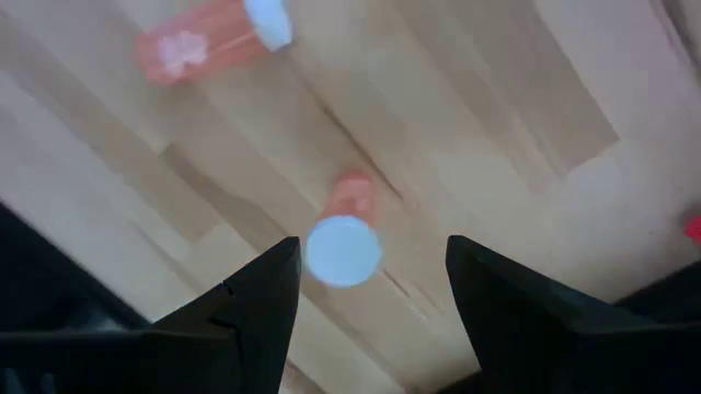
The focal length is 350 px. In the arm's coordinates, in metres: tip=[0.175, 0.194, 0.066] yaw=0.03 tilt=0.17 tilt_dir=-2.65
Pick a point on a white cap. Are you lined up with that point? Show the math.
White cap: at (344, 251)
Where the gripper would land: (392, 169)
Gap right in the image ≈ -0.014 m
Gap up in the image ≈ -0.009 m
Image right, in the arm's axes = (cos(yaw), sin(yaw)) = (cos(0.03), sin(0.03)) = (1.000, 0.030)
Image up, in the arm's axes = (-sin(yaw), cos(yaw)) = (-0.030, 1.000)
Move = gap right · image right + gap up · image up = -0.014 · (1.000, 0.030) + (-0.009) · (-0.030, 1.000) = (-0.014, -0.009) m
Target = tip + move = (0.175, 0.194) + (-0.014, -0.009) = (0.161, 0.185) m
Length of the move = √((-0.014)² + (-0.009)²) = 0.017 m
Lined up (within 0.02 m)? 0.017 < 0.02, so yes
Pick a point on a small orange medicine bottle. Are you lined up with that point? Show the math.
Small orange medicine bottle: at (232, 31)
Where the gripper would land: (392, 169)
Gap right in the image ≈ -0.075 m
Gap up in the image ≈ 0.062 m
Image right, in the arm's axes = (cos(yaw), sin(yaw)) = (cos(0.03), sin(0.03)) = (1.000, 0.030)
Image up, in the arm's axes = (-sin(yaw), cos(yaw)) = (-0.030, 1.000)
Move = gap right · image right + gap up · image up = -0.075 · (1.000, 0.030) + 0.062 · (-0.030, 1.000) = (-0.077, 0.060) m
Target = tip + move = (0.175, 0.194) + (-0.077, 0.060) = (0.098, 0.254) m
Length of the move = √((-0.077)² + 0.060²) = 0.098 m
Lined up (within 0.02 m)? 0.098 ≥ 0.02, so no
